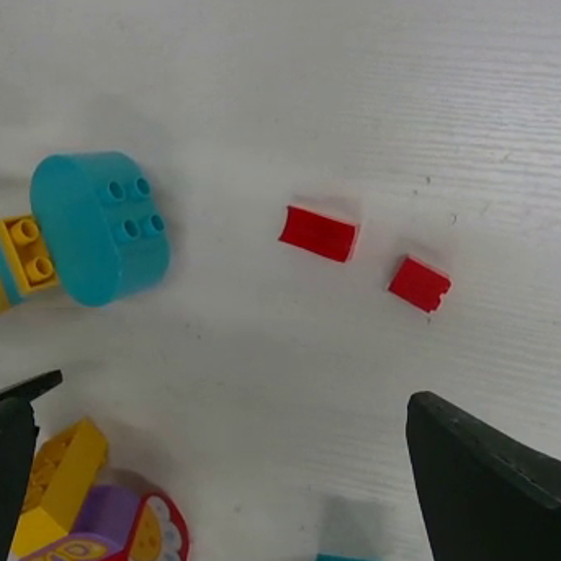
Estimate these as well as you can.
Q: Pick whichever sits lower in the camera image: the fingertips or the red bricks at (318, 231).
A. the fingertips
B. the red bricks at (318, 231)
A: A
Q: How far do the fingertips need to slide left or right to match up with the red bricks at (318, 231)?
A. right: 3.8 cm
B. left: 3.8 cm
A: A
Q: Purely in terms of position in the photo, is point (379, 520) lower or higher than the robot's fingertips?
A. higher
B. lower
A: B
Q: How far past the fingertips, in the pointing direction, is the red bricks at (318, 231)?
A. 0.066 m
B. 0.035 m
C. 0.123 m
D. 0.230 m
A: C
